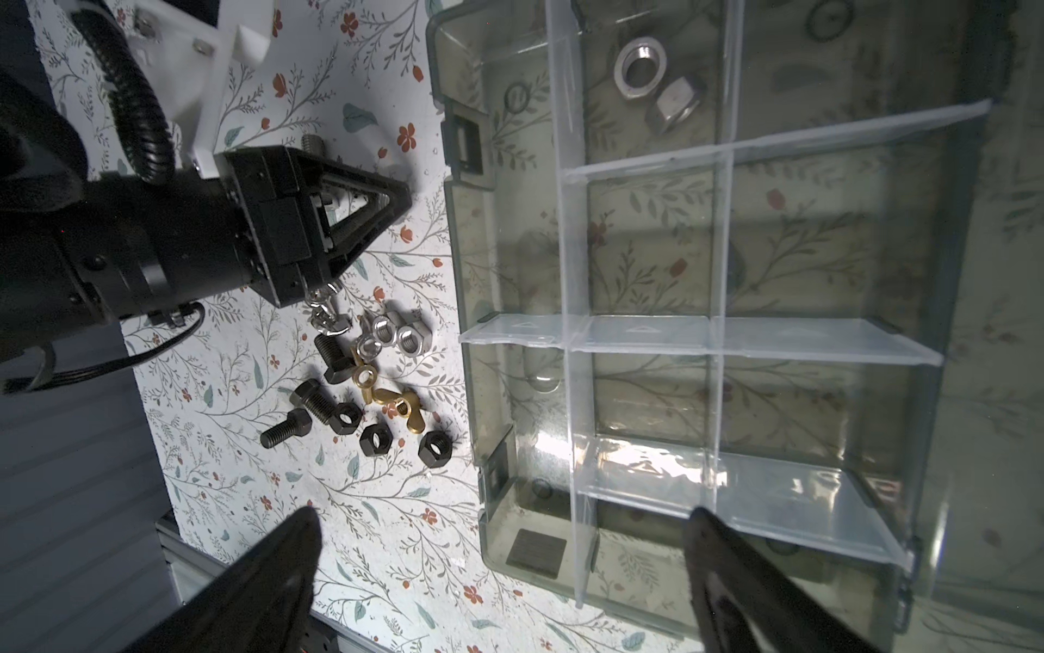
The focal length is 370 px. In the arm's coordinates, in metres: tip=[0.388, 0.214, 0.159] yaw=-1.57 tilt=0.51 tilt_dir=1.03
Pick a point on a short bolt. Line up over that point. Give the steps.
Short bolt: pixel (295, 425)
Spot straight below the gripper: (603, 357)
Error right in the image ≈ -0.282 m
Error up in the image ≈ -0.099 m
Image right, in the arm's axes = (cos(yaw), sin(yaw)) = (cos(-1.57), sin(-1.57)) = (0.001, -1.000)
Image up, in the arm's axes = (-sin(yaw), cos(yaw)) = (1.000, 0.001)
Move = error right × image right + error up × image up = -0.282 × (0.001, -1.000) + (-0.099) × (1.000, 0.001) = (-0.099, 0.282) m
Goal = tip + move = (0.388, 0.214) + (-0.099, 0.282) = (0.289, 0.496) m
Length of the move = √((-0.099)² + 0.282²) = 0.299 m
Lined up already (within 0.02 m)? 0.299 ≥ 0.02, so no
